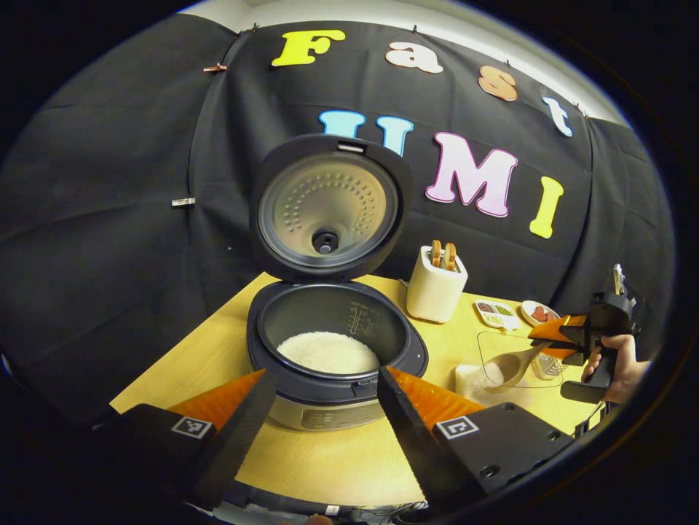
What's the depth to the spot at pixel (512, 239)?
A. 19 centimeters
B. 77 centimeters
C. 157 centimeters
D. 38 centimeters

B

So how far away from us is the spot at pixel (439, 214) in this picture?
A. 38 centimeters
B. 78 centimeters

B

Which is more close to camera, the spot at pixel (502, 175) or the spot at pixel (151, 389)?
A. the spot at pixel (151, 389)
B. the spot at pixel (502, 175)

A

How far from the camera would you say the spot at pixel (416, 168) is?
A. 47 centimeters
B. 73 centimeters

B

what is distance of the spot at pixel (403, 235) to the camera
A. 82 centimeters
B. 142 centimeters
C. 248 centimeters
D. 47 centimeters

A

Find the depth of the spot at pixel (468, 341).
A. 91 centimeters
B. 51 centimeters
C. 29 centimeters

B

